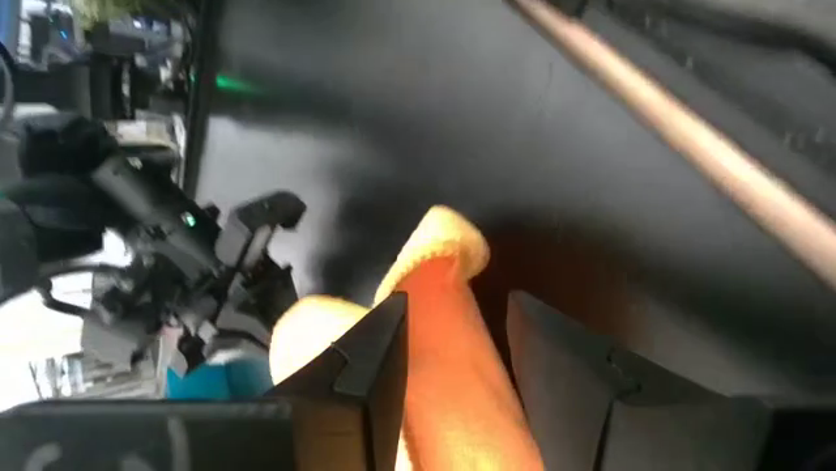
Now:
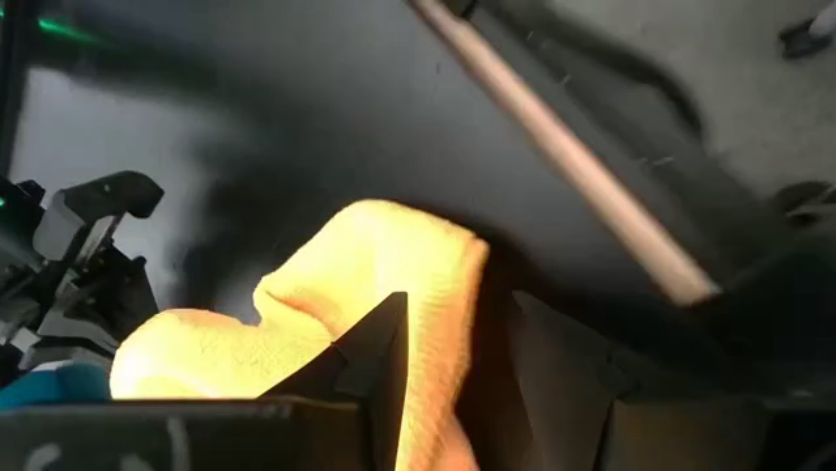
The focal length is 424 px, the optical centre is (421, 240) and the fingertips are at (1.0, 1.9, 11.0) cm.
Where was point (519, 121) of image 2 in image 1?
[635, 109]
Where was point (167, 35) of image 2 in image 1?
[308, 77]
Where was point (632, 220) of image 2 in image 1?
[773, 199]
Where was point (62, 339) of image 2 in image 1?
[232, 332]
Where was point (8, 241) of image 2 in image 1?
[197, 252]
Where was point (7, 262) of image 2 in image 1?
[197, 268]
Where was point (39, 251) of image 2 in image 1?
[219, 257]
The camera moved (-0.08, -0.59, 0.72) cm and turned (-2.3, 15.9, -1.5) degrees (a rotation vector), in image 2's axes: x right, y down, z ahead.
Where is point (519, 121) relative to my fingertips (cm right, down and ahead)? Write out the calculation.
In image 1: (635, 109)
Lens distortion: small
Without the rotation = (635, 109) rotated by (2.3, -15.9, 1.5) degrees = (507, 107)
Parallax in y = 107 - 121 = -14 px
Pixels from centre = 107 - 240 = -133 px
Depth = (focal length * move down - pixels from centre * move ahead) / parallax = (424 * (-0.59) - (-133) * 0.72) / (-14) = (-250.16 - (-95.76)) / (-14) = -154.4 / (-14) = 11.0 cm
Right of the camera = (x - centre x) * depth / focal length = (519 - 421) * 11.0 / 424 = 2.5 cm
Down from the camera = (y - centre y) * depth / focal length = (121 - 240) * 11.0 / 424 = -3.1 cm
From the fingertips = (right, down, depth) - fingertips = (2.5, -3.1, 11.0) - (1.0, 1.9, 11.0) = (1.5, -5.0, 0.0) cm
Is that point where the fingertips would close? no
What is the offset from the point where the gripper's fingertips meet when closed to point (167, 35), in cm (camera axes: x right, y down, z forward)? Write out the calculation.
In image 1: (308, 77)
Lens distortion: small
Without the rotation = (308, 77) rotated by (2.3, -15.9, 1.5) degrees = (170, 30)
Parallax in y = 30 - 35 = -5 px, too small to triangulate
Depth ≈ 24.3 cm
Right of the camera ≈ -14.7 cm
Down from the camera ≈ -11.9 cm
From the fingertips = (right, down, depth) - fingertips = (-14.7, -11.9, 24.3) - (1.0, 1.9, 11.0) = (-15.7, -13.8, 13.3) cm
Is that point where the fingertips would close? no
